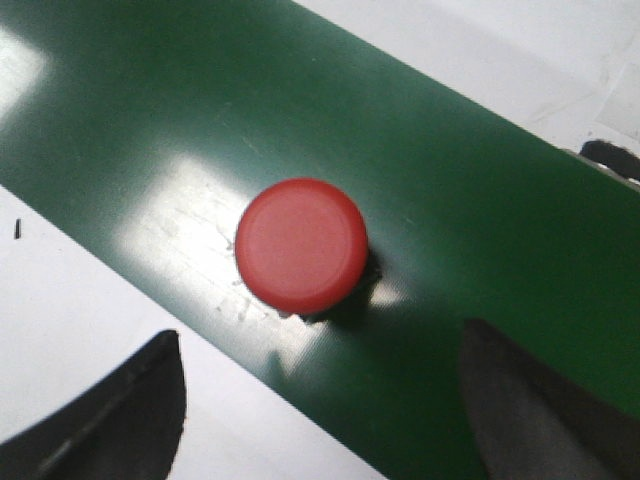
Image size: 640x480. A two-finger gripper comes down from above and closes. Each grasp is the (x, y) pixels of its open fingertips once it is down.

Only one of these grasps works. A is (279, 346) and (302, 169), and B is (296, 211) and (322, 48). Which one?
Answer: A

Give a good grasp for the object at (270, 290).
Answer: [[249, 326], [378, 190]]

